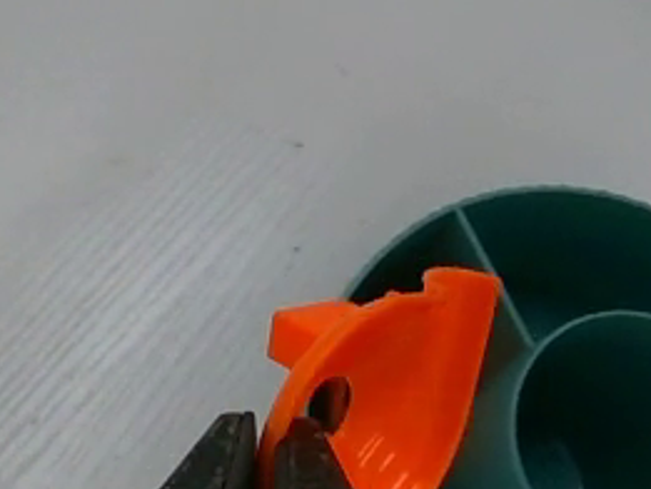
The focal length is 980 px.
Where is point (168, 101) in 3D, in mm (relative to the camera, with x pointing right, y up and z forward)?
(-57, 52, 360)

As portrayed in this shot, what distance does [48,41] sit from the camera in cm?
36.0

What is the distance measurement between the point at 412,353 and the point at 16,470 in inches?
7.30

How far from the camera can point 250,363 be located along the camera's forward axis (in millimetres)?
329

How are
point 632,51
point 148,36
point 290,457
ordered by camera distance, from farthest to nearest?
point 632,51 → point 148,36 → point 290,457

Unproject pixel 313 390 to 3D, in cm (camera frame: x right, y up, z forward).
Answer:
(-0.2, -2.2, 14.3)

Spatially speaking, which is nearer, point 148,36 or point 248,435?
point 248,435

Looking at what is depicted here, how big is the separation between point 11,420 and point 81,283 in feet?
0.169

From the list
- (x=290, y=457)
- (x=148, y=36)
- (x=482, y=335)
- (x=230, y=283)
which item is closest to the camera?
(x=290, y=457)

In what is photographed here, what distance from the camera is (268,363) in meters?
0.330

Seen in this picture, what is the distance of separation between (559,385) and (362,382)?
13.7cm

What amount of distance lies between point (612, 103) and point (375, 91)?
98 mm

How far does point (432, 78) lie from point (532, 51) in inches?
1.80

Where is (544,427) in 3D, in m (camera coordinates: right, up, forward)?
(0.070, -0.059, 0.311)

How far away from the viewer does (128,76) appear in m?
0.361

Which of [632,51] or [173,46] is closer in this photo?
[173,46]

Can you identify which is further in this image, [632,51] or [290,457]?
[632,51]

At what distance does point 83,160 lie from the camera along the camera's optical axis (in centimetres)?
34.5

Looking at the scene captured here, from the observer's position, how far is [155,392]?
31.8 centimetres

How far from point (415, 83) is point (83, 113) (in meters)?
0.126

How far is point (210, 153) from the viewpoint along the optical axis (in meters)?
0.356

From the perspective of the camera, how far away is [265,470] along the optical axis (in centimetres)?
13.3

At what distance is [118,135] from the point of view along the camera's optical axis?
35.1 cm
